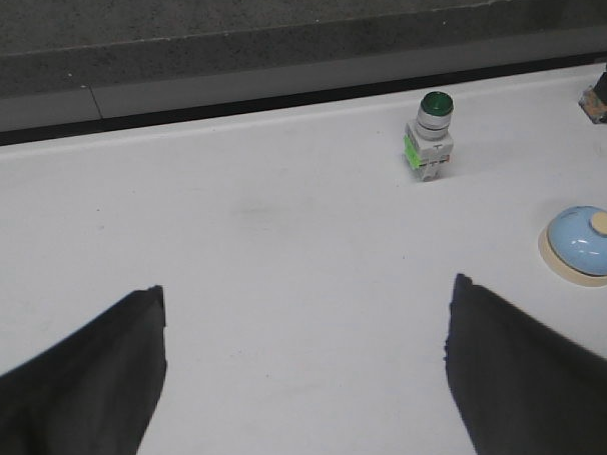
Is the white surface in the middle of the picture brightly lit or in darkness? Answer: The white surface is brightly and fairly evenly lit.
How far is the counter at pixel x=284, y=247 to the surface at x=235, y=178? Give it in centimetres. Answer: 8.8
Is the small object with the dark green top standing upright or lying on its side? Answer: It is standing upright.
What is the depth value of the surface at x=265, y=48? Give it in centimetres. Answer: 43.4
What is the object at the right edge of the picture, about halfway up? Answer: It is a round, domed blue object with a beige rim and a small beige knob on top.
What's the range from the camera to the surface at x=454, y=16? Give it in centimetres. Answer: 44.1
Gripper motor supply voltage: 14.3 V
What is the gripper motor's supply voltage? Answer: 14.3 V
Camera distance of the surface at x=104, y=115? Give it in centimetres. Answer: 47.7
